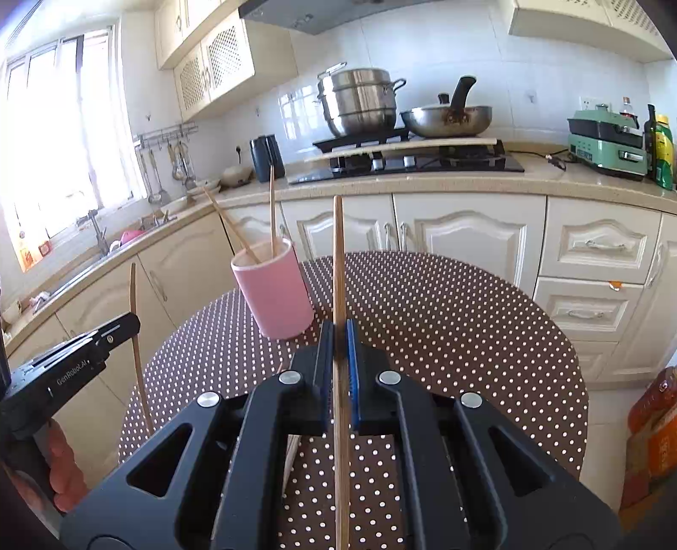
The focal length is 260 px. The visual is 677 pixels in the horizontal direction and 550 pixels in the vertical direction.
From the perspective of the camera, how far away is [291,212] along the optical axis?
87.9 cm

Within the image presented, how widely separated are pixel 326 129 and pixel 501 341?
4.390 feet

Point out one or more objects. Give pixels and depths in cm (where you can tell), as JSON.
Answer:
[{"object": "green appliance", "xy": [606, 143]}, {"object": "round dotted table", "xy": [444, 322], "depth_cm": 30.0}, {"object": "kitchen counter", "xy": [423, 182], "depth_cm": 59.7}, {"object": "stove", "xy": [406, 163], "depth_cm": 69.3}, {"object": "pink cup", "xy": [276, 292], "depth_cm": 30.7}, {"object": "orange package", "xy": [665, 447]}]

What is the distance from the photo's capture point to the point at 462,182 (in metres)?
0.544

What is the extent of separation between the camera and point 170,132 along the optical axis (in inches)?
48.52

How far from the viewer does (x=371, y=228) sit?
2.491 feet

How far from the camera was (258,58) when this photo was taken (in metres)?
0.882

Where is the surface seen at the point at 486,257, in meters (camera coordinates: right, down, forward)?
(0.392, -0.043, 0.619)

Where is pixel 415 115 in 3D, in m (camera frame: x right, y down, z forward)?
(0.237, -0.486, 0.671)

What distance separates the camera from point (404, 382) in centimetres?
7.6

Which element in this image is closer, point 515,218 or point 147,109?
point 515,218

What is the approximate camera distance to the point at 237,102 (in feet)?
4.218

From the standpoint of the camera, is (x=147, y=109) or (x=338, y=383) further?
(x=147, y=109)

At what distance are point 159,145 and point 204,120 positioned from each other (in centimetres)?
38.9

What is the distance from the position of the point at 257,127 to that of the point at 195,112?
426 millimetres

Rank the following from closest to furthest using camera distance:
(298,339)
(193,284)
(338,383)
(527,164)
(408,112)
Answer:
1. (338,383)
2. (298,339)
3. (527,164)
4. (408,112)
5. (193,284)

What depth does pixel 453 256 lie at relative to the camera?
668 mm

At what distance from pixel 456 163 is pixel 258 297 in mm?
700
